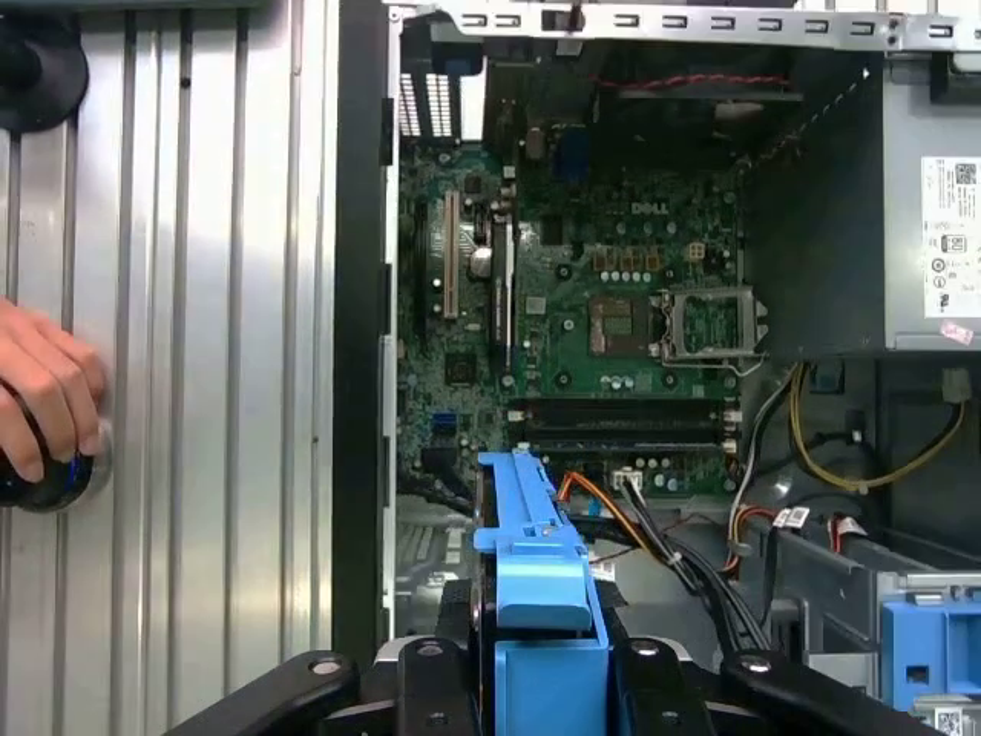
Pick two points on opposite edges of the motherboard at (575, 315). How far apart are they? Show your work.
True span ≈ 20.3 cm
Edges: (570, 469), (581, 177)
Span in the image = √((581 − 570)² + (469 − 177)²) = 292 px
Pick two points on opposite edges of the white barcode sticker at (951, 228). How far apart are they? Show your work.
True span ≈ 7.7 cm
Edges: (951, 158), (951, 316)
Span in the image = 316 − 158 = 158 px
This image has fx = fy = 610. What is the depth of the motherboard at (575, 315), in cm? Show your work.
Distance = focal length × true span ÷ span in the image = 610 × 20.3 ÷ 292 = 42.4 cm
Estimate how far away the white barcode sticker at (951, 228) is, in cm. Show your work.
Distance = focal length × true span ÷ span in the image = 610 × 7.7 ÷ 158 = 29.7 cm
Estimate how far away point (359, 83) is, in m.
0.27
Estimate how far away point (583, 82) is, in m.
0.32
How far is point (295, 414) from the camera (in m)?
0.43
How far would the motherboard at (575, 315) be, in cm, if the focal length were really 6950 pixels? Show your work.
Distance = focal length × true span ÷ span in the image = 6950 × 20.3 ÷ 292 = 483.2 cm
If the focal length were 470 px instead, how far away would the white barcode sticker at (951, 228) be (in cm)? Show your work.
Distance = focal length × true span ÷ span in the image = 470 × 7.7 ÷ 158 = 22.9 cm
